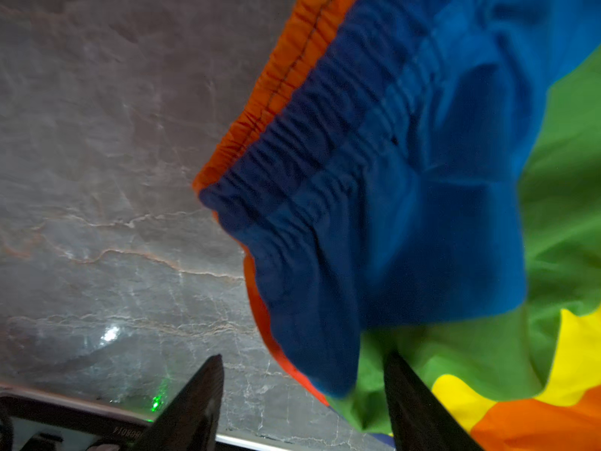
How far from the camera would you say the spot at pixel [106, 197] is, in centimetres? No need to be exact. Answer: Around 12 centimetres
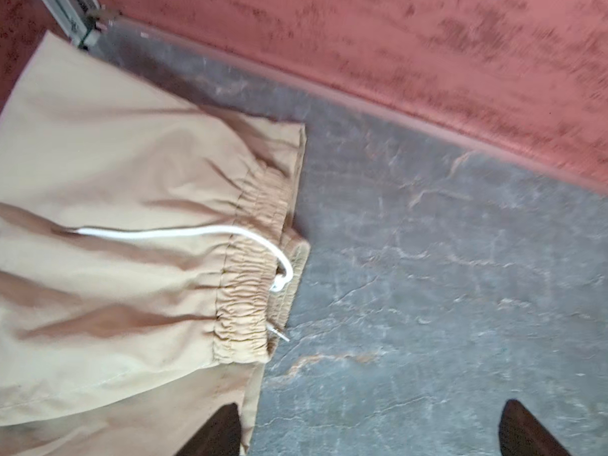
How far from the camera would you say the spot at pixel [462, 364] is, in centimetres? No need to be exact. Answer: Around 30 centimetres
